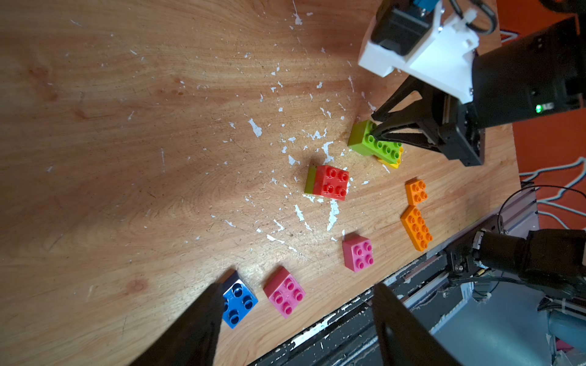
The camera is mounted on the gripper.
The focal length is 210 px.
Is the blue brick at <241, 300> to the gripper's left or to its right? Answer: Left
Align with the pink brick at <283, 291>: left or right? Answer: Left
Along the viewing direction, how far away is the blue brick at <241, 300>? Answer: Roughly 19.6 cm
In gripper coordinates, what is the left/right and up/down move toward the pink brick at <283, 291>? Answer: 1.2 cm left, 11.0 cm down
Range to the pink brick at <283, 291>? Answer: Roughly 21.5 cm
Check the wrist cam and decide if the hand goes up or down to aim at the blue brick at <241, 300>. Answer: Down
